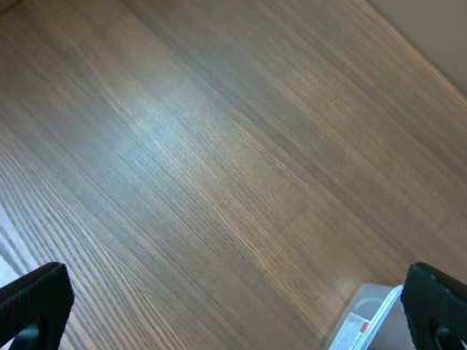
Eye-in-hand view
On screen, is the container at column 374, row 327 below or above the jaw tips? In the photo, the container at column 374, row 327 is below the jaw tips.
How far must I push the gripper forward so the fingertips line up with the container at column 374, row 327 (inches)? Approximately 6.3 inches.
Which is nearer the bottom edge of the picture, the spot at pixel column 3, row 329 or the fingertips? The spot at pixel column 3, row 329 is closer to the bottom edge than the fingertips.
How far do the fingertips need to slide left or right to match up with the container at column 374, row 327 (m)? Just about 0.130 meters right.
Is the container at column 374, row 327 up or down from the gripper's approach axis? The gripper should go down.
